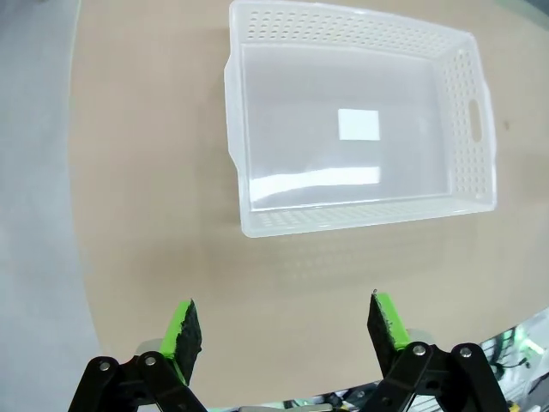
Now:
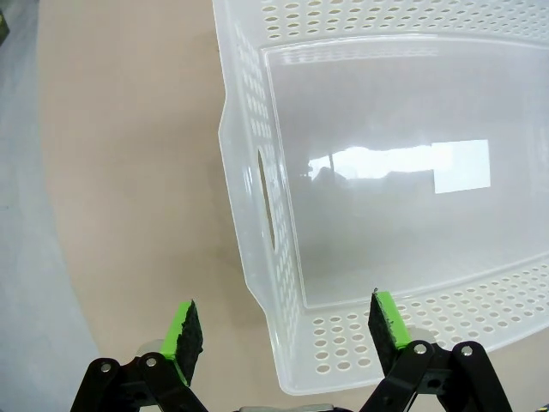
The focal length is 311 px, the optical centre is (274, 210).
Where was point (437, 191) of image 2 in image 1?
[341, 138]
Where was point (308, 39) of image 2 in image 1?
[269, 41]
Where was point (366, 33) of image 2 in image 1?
[304, 42]
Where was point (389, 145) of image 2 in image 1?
[311, 107]
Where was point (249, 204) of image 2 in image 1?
[234, 109]
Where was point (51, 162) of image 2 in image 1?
[77, 98]
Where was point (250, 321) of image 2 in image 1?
[213, 220]
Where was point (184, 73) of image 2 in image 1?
[191, 51]
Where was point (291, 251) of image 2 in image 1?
[246, 165]
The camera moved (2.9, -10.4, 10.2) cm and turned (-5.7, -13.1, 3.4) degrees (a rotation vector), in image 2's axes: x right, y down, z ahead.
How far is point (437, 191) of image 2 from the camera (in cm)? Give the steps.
Same point in image 1: (341, 138)
Lens distortion: too large to triangulate
Depth ≈ 19.5 cm
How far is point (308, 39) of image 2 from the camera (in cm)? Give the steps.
Same point in image 1: (269, 41)
Lens distortion: too large to triangulate
Depth ≈ 18.1 cm
